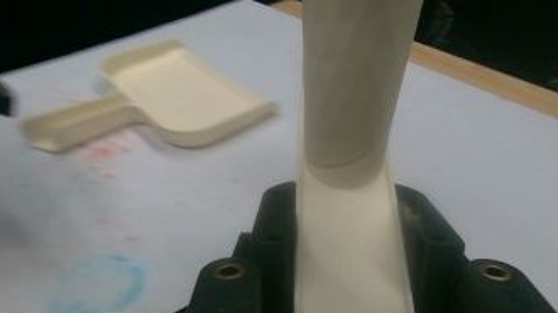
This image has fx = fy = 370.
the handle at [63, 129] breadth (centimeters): 2.9
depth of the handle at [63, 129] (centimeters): 28.6
